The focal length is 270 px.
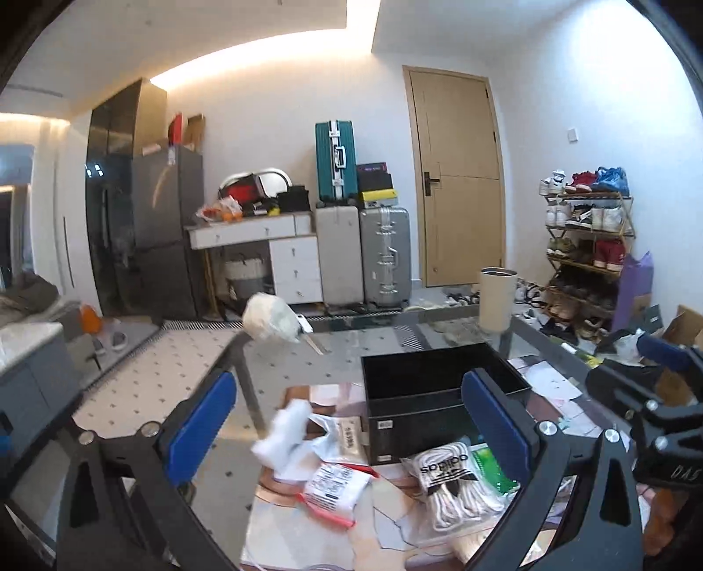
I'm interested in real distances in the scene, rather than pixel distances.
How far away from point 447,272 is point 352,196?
3.882ft

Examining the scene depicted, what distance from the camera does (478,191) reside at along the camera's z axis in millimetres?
2203

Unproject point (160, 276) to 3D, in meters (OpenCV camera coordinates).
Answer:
(-1.512, -0.121, 1.769)

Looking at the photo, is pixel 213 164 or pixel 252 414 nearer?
pixel 252 414

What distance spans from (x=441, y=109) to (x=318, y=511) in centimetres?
273.8

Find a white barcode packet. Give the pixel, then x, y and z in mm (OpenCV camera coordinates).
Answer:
[338, 488], at (-9, 167, 186)

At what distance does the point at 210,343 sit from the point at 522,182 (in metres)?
2.815

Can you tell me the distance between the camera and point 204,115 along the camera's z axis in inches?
74.06

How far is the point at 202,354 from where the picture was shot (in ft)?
4.481

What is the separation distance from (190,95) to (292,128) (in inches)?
49.17

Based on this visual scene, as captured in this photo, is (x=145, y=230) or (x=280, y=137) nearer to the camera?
(x=145, y=230)

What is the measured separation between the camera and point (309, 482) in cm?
19.2

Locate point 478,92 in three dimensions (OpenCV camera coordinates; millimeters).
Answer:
(1268, -1968, 1901)

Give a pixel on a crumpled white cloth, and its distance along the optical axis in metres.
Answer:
(286, 435), 0.243 metres

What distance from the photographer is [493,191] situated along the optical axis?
220.3cm

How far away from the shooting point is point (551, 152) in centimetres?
145.2

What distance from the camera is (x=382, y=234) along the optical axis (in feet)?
5.863

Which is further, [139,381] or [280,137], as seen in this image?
[280,137]

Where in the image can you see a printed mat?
[308, 531]

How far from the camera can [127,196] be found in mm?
1643
